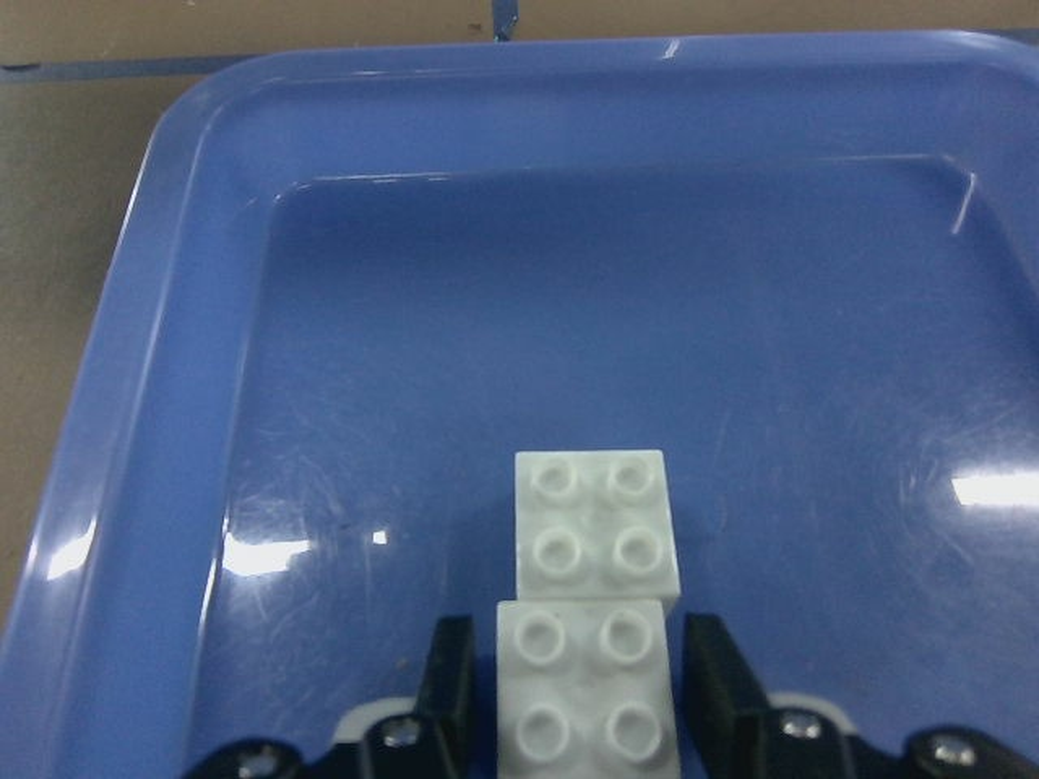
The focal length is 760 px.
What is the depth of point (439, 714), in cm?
12.0
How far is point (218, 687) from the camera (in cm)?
15.7
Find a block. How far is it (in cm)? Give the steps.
Position in the image: (586, 710)
Edge pixels: (499, 690), (669, 688)
Apparent size = √((669 − 499)² + (690 − 688)²) = 170 px
Real size ≈ 3.1 cm
Depth = focal length × real size ÷ apparent size = 760 × 3.1 ÷ 170 = 13.9 cm
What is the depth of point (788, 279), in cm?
21.5
